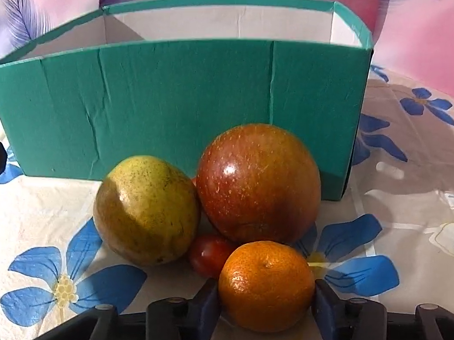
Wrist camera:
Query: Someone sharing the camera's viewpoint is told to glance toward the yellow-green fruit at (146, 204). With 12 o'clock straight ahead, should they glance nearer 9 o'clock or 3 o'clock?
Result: 9 o'clock
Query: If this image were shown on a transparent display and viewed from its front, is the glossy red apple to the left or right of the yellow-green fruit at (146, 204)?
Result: Right
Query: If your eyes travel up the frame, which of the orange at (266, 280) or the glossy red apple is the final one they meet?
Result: The glossy red apple
